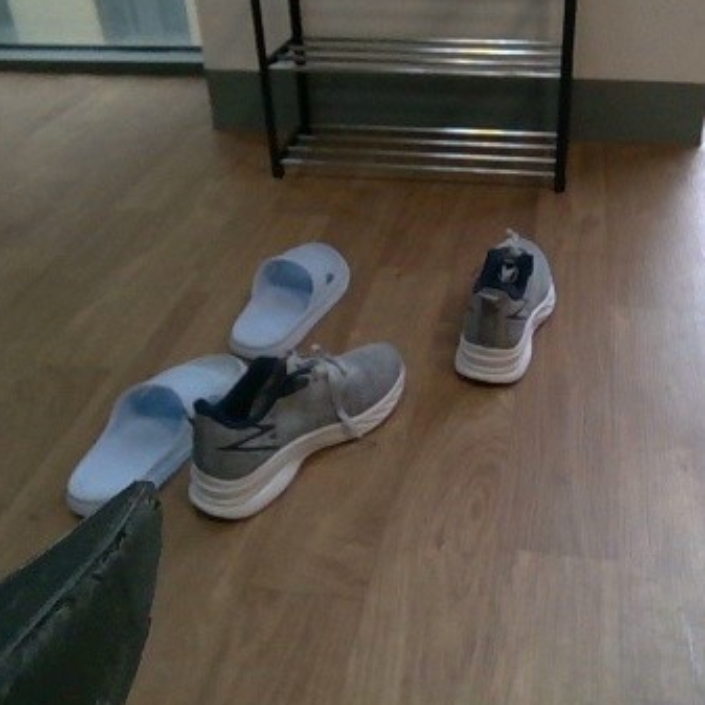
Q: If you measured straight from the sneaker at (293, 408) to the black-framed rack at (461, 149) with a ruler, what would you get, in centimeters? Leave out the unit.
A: 90.6
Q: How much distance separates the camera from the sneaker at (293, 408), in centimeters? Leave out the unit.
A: 84.3
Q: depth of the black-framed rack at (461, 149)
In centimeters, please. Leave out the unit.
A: 161.9
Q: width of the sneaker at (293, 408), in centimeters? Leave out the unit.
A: 11.1
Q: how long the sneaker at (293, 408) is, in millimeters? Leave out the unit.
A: 264
